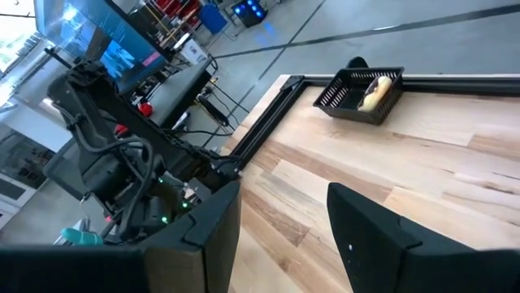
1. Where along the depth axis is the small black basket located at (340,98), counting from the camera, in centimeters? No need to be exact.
61 centimeters
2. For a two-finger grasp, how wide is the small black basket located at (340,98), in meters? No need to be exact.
0.16 meters
